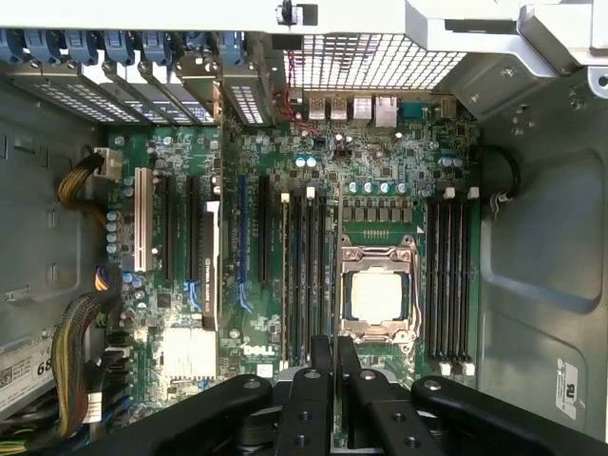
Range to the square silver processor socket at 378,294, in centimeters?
about 31.8 cm
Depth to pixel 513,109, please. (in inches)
about 9.5 in
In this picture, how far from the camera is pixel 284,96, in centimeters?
about 29.0 cm
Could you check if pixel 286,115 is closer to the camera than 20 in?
yes
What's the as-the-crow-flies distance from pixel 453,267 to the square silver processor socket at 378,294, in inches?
about 2.7 in
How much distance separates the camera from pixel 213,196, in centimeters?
about 31.5 cm
